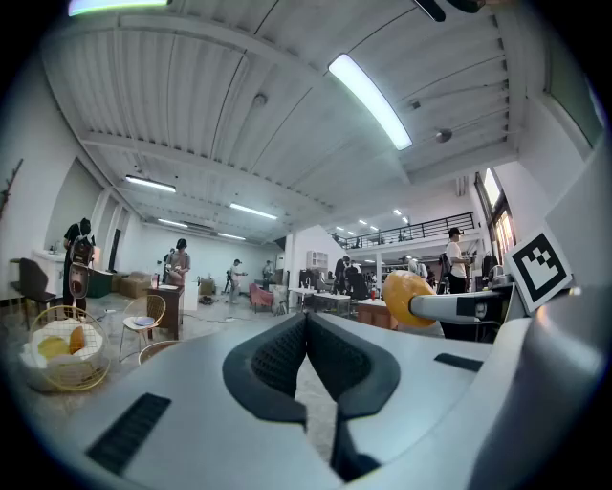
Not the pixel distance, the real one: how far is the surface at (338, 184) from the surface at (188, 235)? Best guess: 561.6 cm.
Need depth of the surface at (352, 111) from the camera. I'd say 121.9 cm.
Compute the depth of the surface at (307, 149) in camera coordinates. Close to 185.1 cm.
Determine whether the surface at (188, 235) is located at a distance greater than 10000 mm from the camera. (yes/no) No
